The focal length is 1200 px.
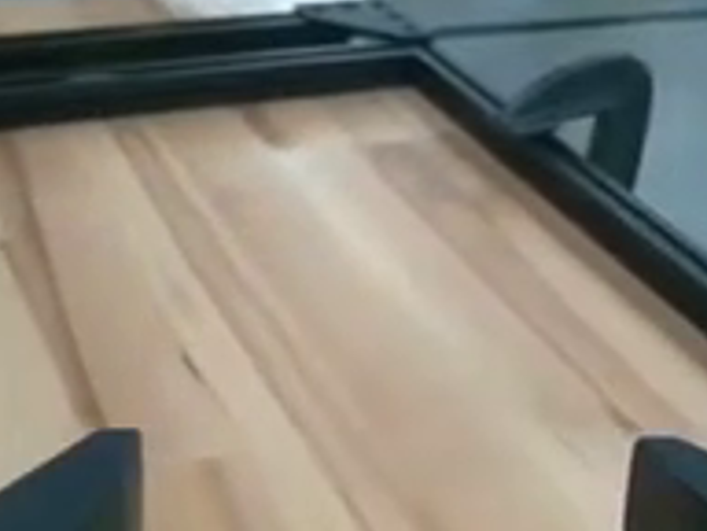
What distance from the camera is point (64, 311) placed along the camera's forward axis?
45.3 cm

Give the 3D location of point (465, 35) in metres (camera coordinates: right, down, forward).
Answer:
(0.281, -0.584, 3.054)

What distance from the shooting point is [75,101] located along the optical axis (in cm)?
58.9

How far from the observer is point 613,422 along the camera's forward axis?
431 mm

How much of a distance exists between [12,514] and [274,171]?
48.8 centimetres

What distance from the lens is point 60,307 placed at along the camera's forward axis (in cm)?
45.3

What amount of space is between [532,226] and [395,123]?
0.12 metres

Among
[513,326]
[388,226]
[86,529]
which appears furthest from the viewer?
[388,226]

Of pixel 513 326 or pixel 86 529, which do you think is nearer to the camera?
pixel 86 529

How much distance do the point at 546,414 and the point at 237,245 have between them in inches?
6.07

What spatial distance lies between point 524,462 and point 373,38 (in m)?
0.34

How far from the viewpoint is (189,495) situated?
0.37 meters

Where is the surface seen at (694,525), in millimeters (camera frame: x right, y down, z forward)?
(26, 20, 93)

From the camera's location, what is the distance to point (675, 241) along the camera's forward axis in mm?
517

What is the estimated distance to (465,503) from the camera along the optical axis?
38.7 cm

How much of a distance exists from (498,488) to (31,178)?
0.877 feet

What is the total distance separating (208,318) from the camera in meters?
0.46

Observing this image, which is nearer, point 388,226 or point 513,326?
point 513,326

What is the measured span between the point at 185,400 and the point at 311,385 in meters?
0.05

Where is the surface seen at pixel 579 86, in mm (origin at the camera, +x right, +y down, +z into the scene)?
(112, -89, 600)

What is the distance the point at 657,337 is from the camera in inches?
18.84

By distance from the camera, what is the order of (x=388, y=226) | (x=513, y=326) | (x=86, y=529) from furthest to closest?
(x=388, y=226)
(x=513, y=326)
(x=86, y=529)
